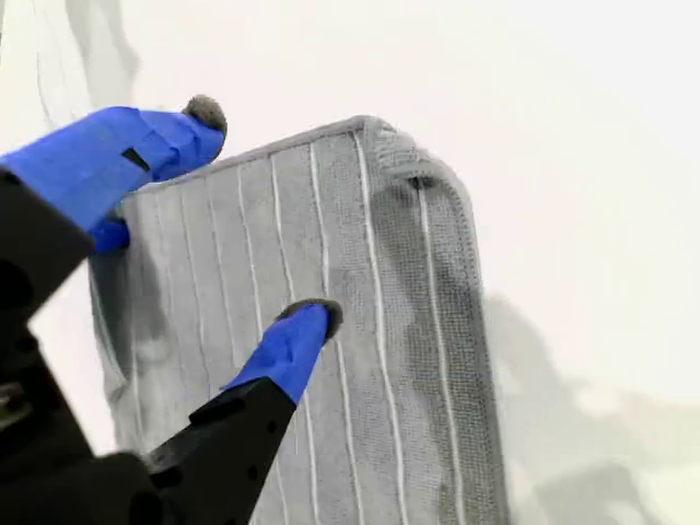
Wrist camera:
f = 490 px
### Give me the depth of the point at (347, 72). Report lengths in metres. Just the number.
0.196

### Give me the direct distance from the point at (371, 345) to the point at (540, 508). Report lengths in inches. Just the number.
3.1

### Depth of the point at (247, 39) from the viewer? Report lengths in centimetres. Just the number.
22.2

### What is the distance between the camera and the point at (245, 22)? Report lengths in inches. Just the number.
8.7

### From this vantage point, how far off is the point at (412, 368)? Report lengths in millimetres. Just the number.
181

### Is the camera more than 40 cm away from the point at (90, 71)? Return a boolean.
false

